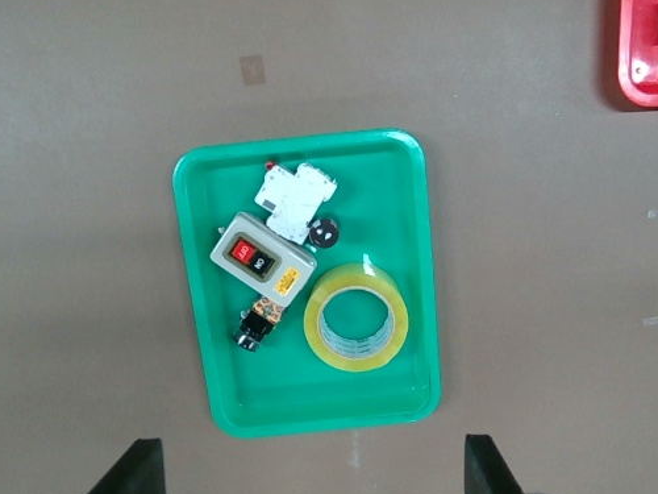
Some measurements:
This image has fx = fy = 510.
[request] So is pixel x=377, y=398 further from the camera than 130 cm, would you say?
[reply] No.
[request] What distance separates pixel x=405, y=185 from the camera? In cm, please.
[reply] About 54.5 cm.
[request] In this picture, how far from the camera is pixel x=424, y=46? In cm, please.
[reply] About 52.7 cm.
